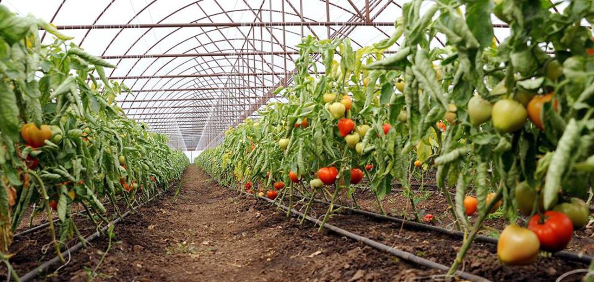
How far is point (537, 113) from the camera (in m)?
1.182
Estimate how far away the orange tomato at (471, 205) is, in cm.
206.1
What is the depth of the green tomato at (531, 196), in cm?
130.9
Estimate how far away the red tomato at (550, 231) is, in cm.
117.0
